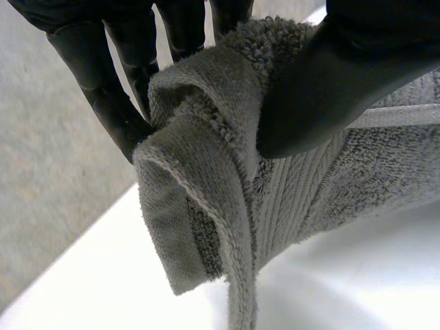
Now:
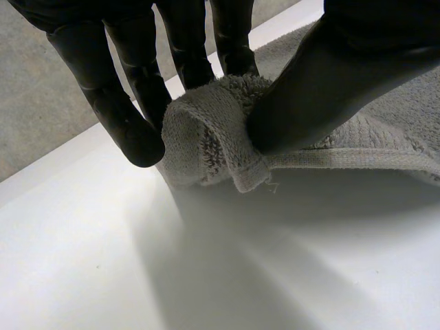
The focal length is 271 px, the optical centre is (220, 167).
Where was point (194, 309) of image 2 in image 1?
out of view
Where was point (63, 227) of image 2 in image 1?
out of view
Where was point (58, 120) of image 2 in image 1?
[55, 233]
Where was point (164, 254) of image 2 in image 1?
out of view
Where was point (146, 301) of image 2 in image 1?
out of view
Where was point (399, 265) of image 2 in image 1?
out of view
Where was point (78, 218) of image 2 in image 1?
out of view
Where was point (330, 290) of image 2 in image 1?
out of view
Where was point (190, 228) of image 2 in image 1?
out of view
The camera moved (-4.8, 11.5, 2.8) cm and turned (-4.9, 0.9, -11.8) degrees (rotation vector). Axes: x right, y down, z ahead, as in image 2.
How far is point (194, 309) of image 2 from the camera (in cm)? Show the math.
Same point in image 1: out of view, so can't triangulate
Estimated depth ≈ 16.2 cm
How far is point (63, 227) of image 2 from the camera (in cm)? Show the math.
Same point in image 1: out of view, so can't triangulate
Estimated depth ≈ 29.5 cm
